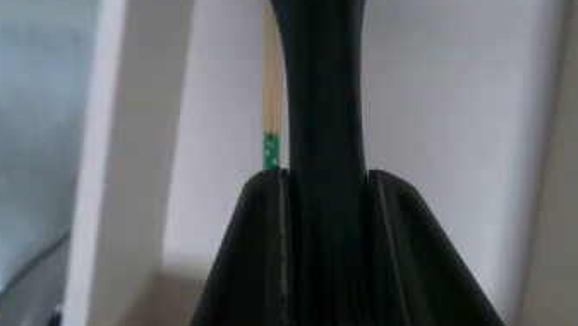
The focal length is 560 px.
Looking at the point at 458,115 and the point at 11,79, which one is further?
the point at 11,79

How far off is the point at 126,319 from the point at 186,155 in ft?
0.517

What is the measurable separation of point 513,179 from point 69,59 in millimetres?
770

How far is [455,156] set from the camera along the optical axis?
49.6cm

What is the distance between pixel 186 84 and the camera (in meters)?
0.519

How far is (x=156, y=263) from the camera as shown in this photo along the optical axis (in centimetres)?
50.6

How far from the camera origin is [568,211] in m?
0.416

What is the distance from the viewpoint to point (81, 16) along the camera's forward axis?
636 mm

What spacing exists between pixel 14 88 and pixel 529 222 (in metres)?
0.873

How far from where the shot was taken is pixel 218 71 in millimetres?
519

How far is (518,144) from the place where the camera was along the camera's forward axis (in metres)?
0.488

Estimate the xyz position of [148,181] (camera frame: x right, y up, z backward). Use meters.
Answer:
(-0.117, -0.016, -0.463)

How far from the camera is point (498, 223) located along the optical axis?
48.9 centimetres

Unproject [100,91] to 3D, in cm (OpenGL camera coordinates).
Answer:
(-12.7, 4.7, -37.8)

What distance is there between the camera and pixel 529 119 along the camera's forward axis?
48.9 cm

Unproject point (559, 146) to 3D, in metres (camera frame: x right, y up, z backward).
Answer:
(0.217, 0.012, -0.451)

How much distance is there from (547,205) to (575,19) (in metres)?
0.148

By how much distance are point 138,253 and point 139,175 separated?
6.7 centimetres

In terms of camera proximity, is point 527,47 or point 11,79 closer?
point 527,47

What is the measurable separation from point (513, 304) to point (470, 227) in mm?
77
